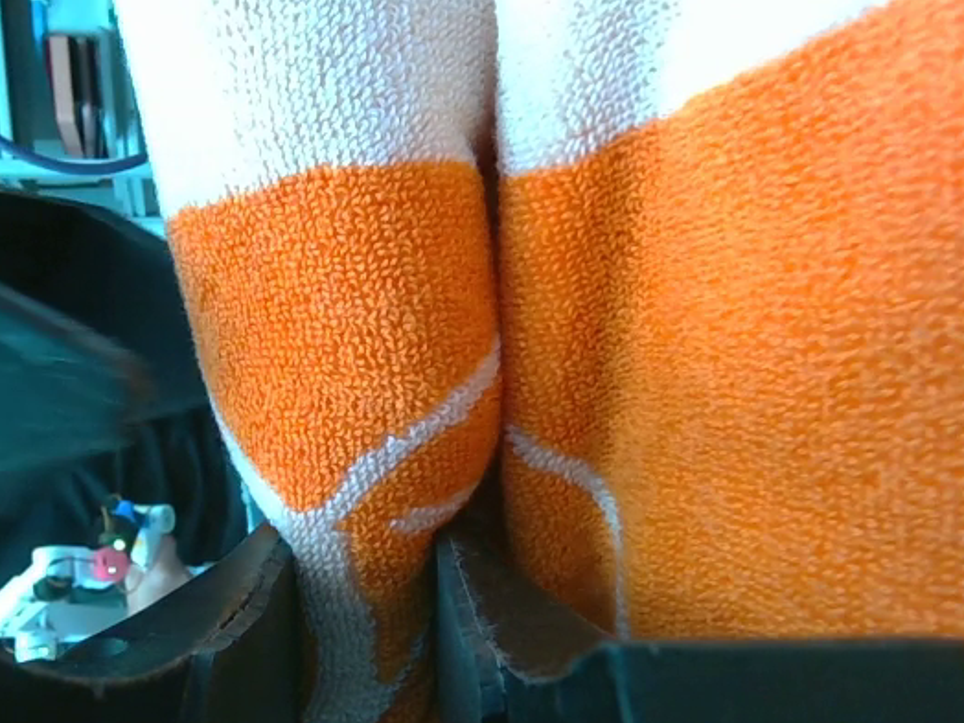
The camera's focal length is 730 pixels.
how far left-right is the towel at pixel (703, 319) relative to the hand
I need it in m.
0.044 to the right
